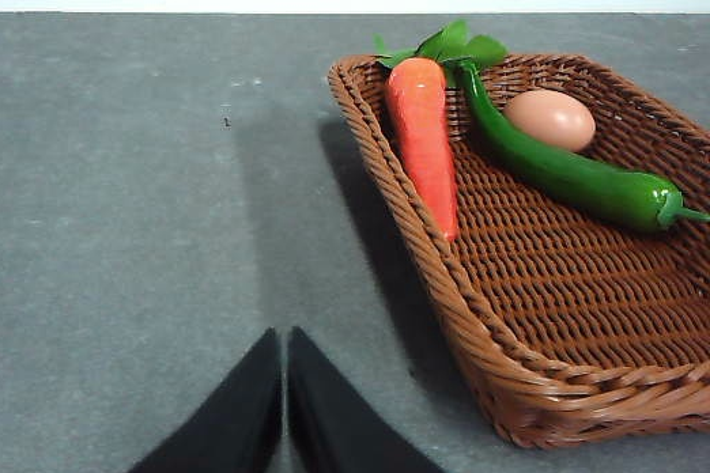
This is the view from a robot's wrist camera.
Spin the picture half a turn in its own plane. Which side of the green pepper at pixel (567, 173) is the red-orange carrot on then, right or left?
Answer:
Right.
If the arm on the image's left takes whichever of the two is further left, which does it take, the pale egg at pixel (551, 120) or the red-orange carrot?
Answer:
The red-orange carrot.
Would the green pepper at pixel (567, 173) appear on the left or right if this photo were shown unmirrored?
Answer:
Right.
